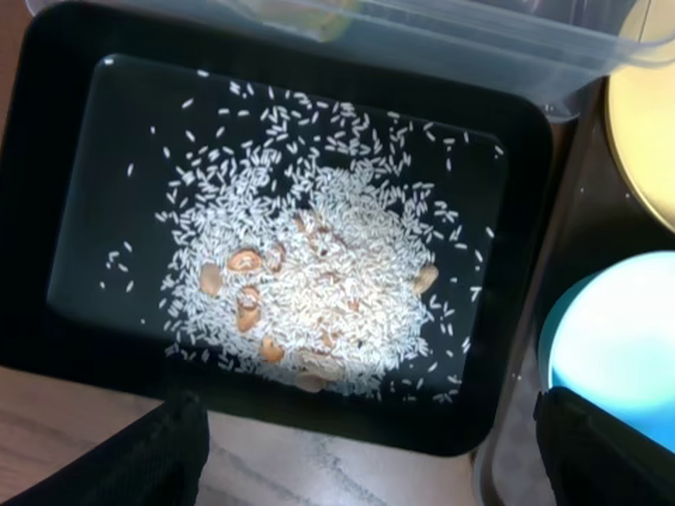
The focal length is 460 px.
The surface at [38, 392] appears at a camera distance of 28cm.
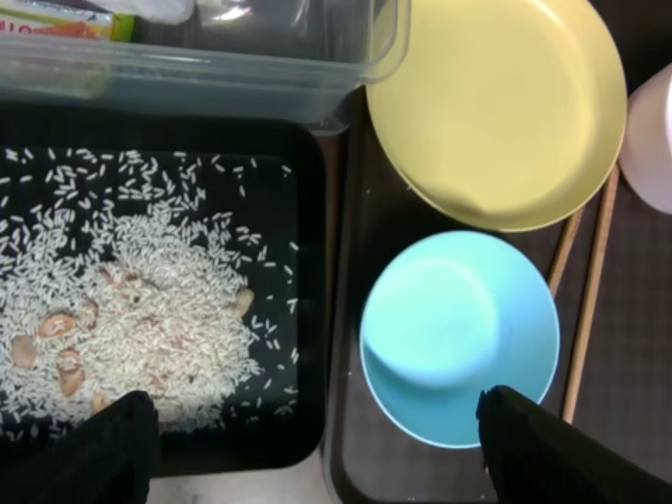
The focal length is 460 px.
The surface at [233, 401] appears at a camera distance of 27cm.
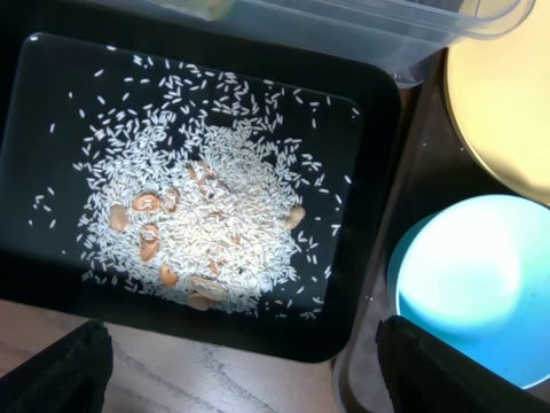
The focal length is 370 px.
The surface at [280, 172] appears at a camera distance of 27cm.
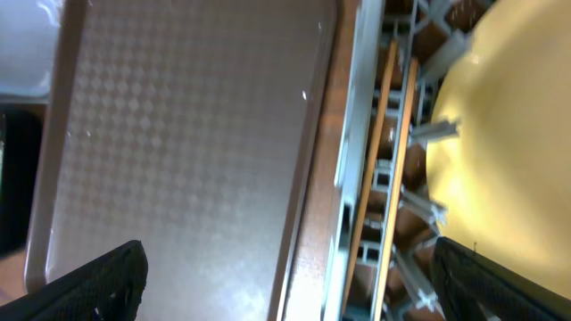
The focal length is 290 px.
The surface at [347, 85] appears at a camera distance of 27cm.
